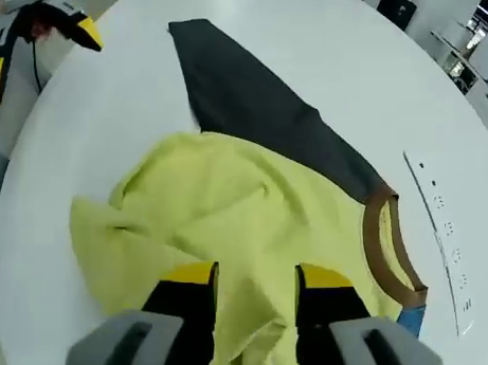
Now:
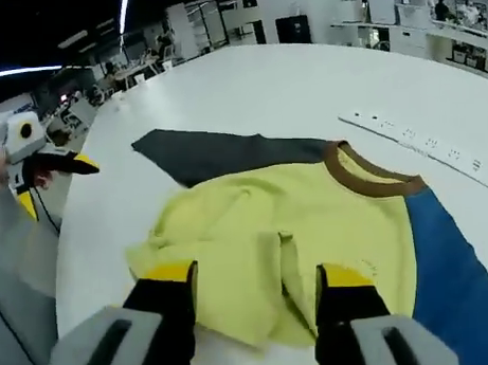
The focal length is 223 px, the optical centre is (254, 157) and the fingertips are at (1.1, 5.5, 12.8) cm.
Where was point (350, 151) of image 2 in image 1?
[394, 213]
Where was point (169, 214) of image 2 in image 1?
[158, 156]
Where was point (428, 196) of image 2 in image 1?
[418, 315]
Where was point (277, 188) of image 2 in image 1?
[301, 209]
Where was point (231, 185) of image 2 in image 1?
[251, 163]
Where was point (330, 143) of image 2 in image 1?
[383, 185]
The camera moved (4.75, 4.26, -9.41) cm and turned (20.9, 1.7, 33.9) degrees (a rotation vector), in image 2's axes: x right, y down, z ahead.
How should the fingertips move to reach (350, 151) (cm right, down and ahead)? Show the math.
Match in image 1: (394, 213)
Lens distortion: too large to triangulate
Depth by eye ≈ 29.0 cm
Right of the camera ≈ 13.4 cm
Down from the camera ≈ -0.8 cm
Offset = (right, down, depth) - fingertips = (13.4, -0.8, 29.0) - (1.1, 5.5, 12.8) = (12.3, -6.3, 16.2) cm
Between the fingers? no
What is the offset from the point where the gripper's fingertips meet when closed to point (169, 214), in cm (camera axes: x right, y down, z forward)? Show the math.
Match in image 1: (158, 156)
Lens distortion: small
Without the rotation = (158, 156) rotated by (-20.9, -1.7, -33.9) degrees = (182, 302)
Shift in y = 302 - 214 = 88 px
Pixels from centre = 302 - 157 = 145 px
Depth = (focal length × move down - pixels from centre × move ahead) / shift = (223 × 4.26 - 145 × (-9.41)) / 88 = (949.98 - (-1364.45)) / 88 = 2314.43 / 88 = 26.3 cm
Right of the camera ≈ -10.7 cm
Down from the camera ≈ 7.2 cm
Offset = (right, down, depth) - fingertips = (-10.7, 7.2, 26.3) - (1.1, 5.5, 12.8) = (-11.8, 1.7, 13.5) cm
Between the fingers? no
